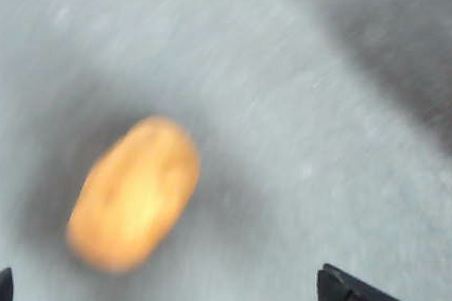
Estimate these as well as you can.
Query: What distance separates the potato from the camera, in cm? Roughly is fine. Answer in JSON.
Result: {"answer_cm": 28}
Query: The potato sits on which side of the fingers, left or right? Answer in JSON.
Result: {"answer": "left"}
